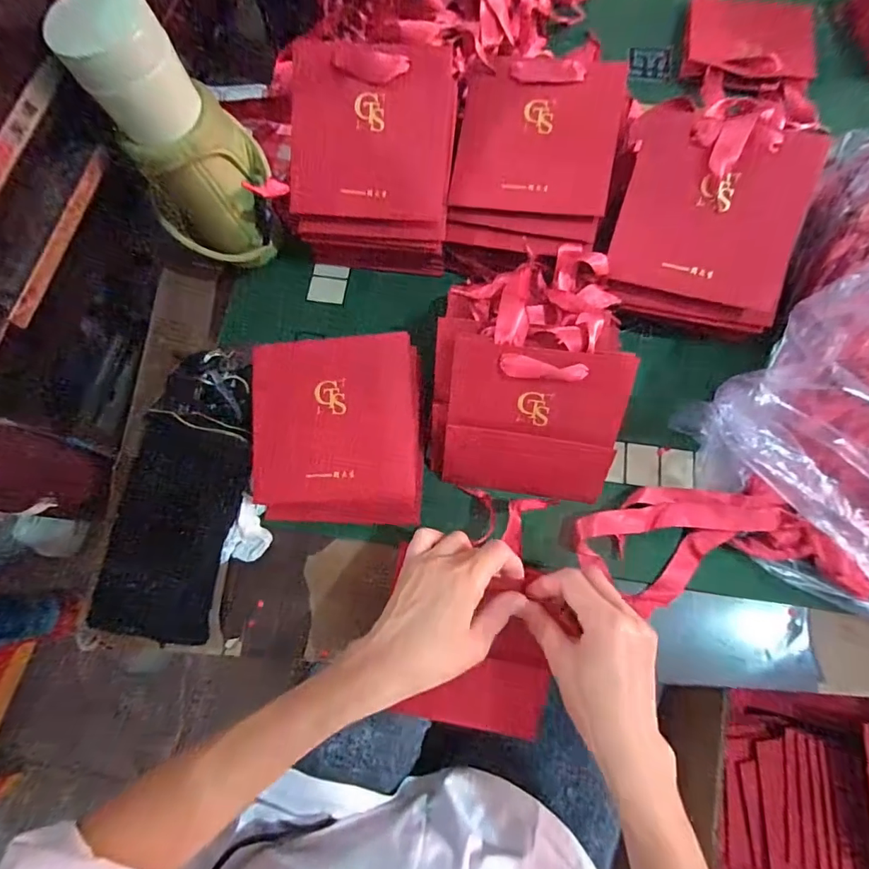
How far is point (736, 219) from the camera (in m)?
0.380
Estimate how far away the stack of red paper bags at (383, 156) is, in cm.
43.9
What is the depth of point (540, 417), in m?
0.369
